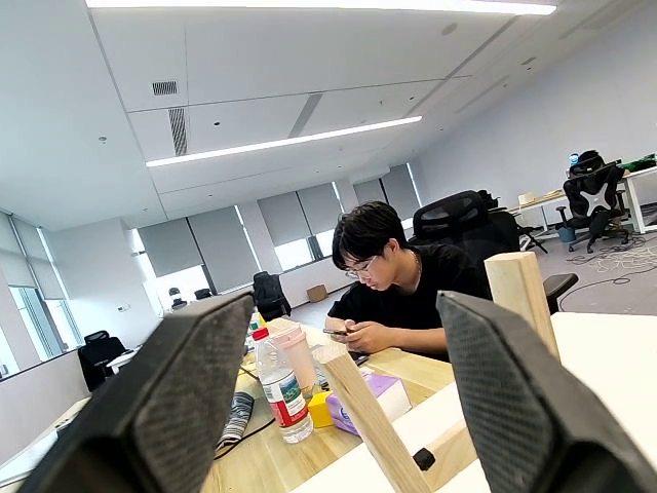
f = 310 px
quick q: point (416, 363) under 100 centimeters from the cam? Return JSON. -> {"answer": true}
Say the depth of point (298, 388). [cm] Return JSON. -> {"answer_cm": 57.4}
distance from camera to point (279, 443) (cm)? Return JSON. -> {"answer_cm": 55.9}
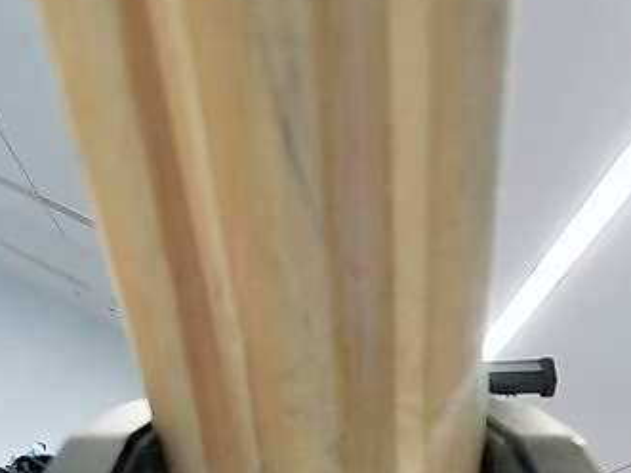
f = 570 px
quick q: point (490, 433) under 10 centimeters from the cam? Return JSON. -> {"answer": true}
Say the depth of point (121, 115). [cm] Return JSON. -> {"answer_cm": 6.6}
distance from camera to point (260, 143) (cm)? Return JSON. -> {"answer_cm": 6.4}
